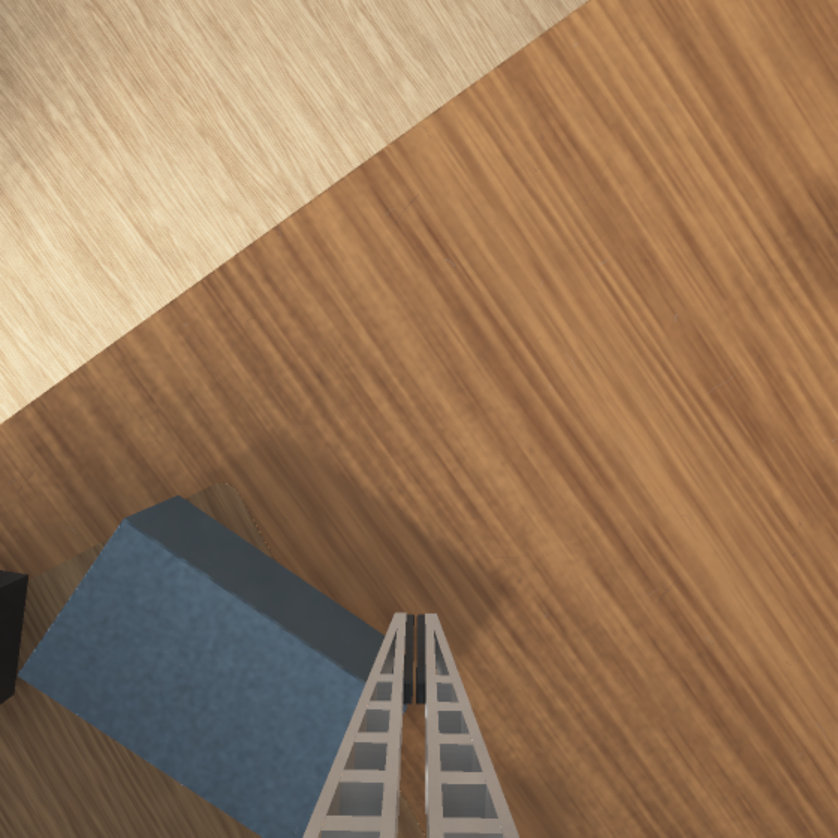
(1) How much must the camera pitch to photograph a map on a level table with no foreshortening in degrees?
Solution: 3
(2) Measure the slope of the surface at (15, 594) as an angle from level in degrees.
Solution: 90
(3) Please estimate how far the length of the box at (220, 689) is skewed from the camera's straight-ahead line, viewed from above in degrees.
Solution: 53
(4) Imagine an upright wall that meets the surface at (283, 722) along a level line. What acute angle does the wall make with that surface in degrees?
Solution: 90
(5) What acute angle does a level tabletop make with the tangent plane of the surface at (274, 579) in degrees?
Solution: 90
